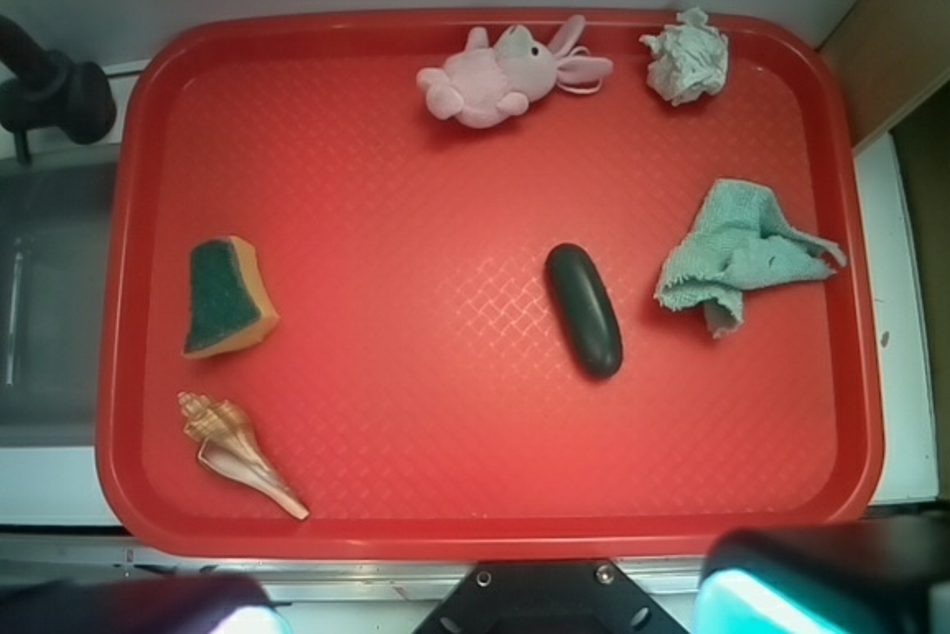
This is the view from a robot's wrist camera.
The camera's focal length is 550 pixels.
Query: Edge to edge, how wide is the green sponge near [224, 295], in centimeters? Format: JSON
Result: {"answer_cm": 4.4}
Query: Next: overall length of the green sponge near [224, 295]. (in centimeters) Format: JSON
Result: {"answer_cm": 6.4}
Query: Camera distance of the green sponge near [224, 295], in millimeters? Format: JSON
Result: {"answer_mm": 294}
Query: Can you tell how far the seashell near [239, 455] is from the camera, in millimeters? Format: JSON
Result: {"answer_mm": 290}
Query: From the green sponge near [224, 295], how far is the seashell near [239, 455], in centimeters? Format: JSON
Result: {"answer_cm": 8.8}
